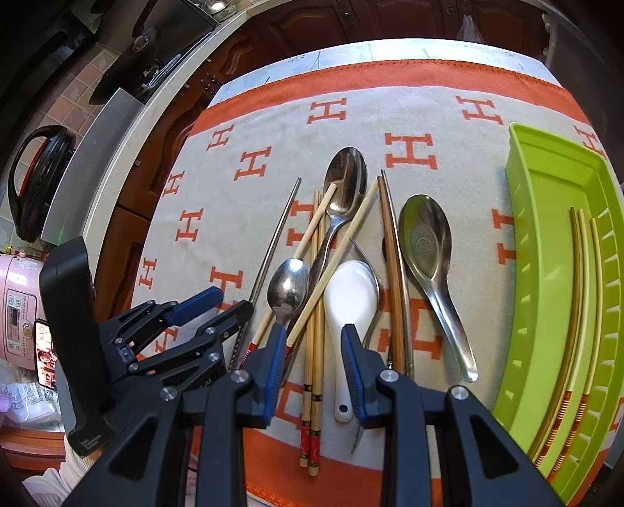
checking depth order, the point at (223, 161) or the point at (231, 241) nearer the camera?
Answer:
the point at (231, 241)
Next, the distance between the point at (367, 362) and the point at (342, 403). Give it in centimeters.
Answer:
8.4 cm
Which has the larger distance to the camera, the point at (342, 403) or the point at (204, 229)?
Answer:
the point at (204, 229)
